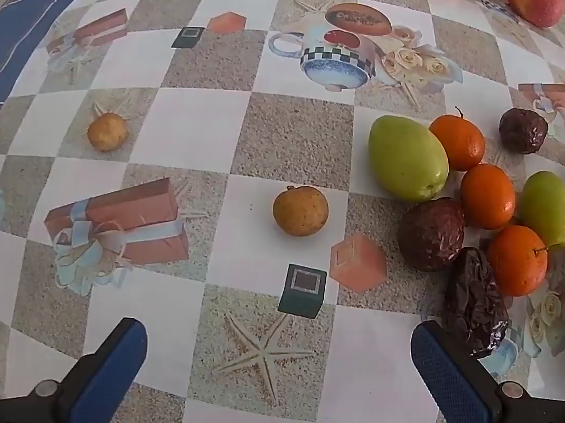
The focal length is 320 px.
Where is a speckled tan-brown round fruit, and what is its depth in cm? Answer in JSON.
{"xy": [301, 209], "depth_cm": 14.5}
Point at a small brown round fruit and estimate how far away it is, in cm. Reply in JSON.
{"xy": [108, 132], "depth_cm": 16.7}
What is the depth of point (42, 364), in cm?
14.5
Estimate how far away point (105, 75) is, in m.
0.20
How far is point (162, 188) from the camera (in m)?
0.17
